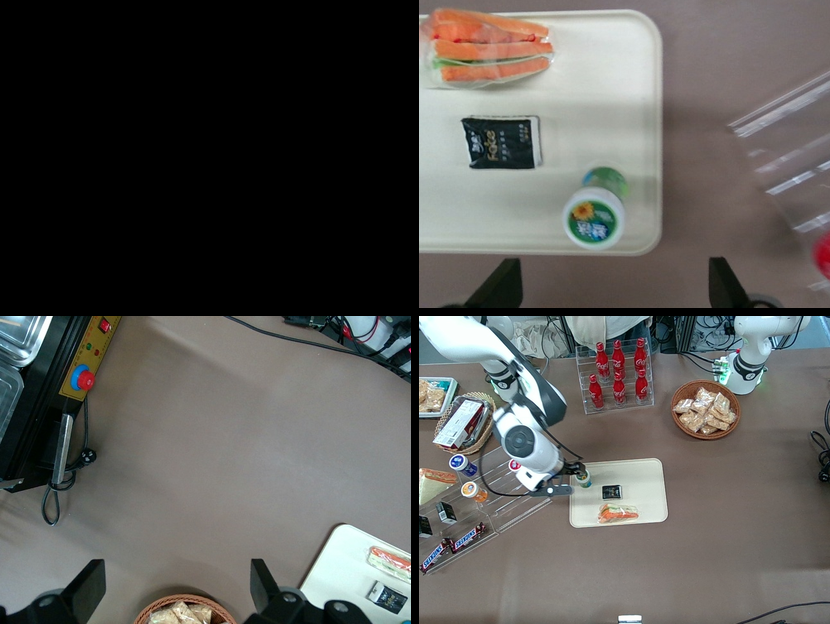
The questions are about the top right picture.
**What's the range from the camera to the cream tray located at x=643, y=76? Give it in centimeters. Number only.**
32.8

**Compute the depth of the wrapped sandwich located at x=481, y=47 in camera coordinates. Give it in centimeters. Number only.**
25.4

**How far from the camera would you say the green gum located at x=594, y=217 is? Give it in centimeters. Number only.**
28.3

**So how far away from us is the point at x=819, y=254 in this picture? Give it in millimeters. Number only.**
261

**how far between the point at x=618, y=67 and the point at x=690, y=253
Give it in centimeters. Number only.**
23.4

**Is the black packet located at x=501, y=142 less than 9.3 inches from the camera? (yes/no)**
No

